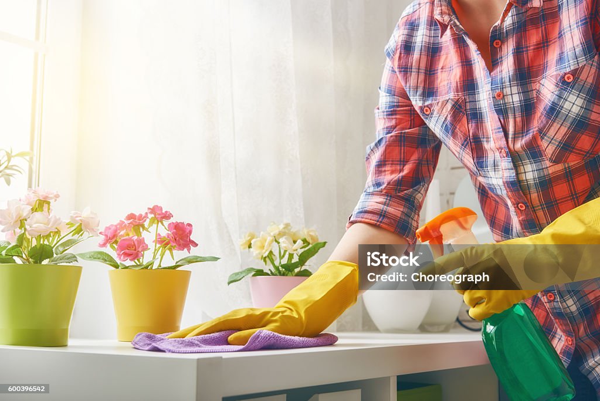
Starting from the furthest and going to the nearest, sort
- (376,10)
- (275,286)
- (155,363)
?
(376,10)
(275,286)
(155,363)

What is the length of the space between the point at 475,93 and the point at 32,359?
77 cm

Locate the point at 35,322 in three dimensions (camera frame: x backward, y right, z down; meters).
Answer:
(-0.73, -0.34, 0.15)

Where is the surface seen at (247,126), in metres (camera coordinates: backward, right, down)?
(-1.38, -0.12, -0.18)

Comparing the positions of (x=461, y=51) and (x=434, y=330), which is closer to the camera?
(x=461, y=51)

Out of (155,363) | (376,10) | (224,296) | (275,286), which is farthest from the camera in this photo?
(376,10)

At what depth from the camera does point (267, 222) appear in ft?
4.44

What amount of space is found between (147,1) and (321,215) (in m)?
0.70

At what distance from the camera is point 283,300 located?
2.61 ft

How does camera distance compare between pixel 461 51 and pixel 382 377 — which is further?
pixel 461 51

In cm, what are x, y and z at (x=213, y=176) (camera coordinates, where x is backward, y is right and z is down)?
(-136, -20, -6)

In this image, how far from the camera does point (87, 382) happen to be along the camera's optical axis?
61 cm

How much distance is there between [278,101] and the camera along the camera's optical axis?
4.57 feet

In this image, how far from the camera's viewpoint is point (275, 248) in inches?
51.8

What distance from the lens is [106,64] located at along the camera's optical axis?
1.56m

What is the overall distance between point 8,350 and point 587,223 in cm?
72

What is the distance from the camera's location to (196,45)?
1391 mm

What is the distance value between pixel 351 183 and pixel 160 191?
492 millimetres

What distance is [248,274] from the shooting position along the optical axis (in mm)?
1153

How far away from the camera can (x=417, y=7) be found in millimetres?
1085

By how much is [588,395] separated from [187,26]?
1.16 m

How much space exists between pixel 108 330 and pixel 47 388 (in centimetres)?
87
